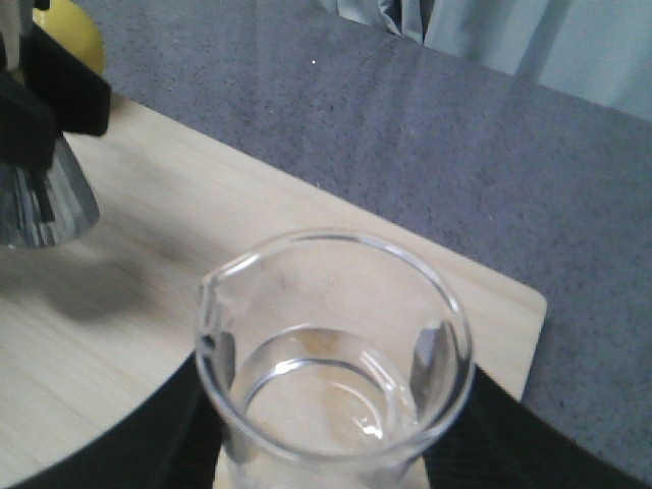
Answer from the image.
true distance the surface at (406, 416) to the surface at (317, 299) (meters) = 0.040
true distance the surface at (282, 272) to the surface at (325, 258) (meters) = 0.010
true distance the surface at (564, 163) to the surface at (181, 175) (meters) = 0.304
